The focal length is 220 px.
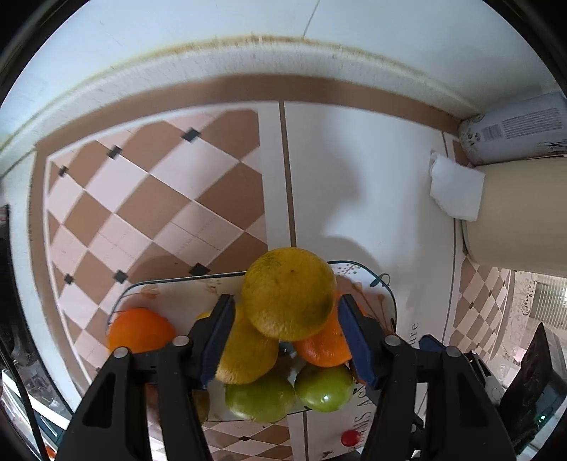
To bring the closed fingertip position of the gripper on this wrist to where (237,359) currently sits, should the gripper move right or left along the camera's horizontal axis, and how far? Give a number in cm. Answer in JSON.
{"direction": "left", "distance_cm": 3.0}

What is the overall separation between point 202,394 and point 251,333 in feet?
0.29

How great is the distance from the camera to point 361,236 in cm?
20.2

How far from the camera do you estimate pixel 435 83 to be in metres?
0.16

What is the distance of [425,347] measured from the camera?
154 millimetres

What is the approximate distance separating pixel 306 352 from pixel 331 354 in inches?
0.77

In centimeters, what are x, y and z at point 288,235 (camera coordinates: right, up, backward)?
(0.3, 0.5, -18.8)

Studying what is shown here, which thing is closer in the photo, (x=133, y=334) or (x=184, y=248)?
(x=133, y=334)

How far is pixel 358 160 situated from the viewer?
0.20 meters

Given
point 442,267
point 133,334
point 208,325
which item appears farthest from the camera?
point 442,267

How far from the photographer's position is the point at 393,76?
0.17 metres

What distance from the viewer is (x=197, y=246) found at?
174mm

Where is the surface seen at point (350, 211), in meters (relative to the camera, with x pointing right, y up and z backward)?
(0.062, 0.027, -0.198)

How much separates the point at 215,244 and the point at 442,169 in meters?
0.27

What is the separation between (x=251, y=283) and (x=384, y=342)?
74 mm

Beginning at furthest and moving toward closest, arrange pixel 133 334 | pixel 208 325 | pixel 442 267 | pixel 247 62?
pixel 442 267
pixel 247 62
pixel 133 334
pixel 208 325

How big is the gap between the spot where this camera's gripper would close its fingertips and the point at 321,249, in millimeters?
77

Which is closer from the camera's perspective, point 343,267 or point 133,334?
point 133,334

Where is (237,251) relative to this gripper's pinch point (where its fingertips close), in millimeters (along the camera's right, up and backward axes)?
(-40, 26, -51)

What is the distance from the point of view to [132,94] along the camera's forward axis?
5.54 inches

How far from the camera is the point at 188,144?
0.541 ft

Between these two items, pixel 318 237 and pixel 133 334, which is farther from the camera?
pixel 318 237

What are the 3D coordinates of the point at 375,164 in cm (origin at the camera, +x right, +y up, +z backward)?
(9.3, 7.8, -19.9)

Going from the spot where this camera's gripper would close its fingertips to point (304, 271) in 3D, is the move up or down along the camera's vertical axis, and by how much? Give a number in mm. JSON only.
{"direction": "up", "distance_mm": 19}

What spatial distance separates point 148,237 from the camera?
6.49 inches

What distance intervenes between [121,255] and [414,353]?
0.738 ft
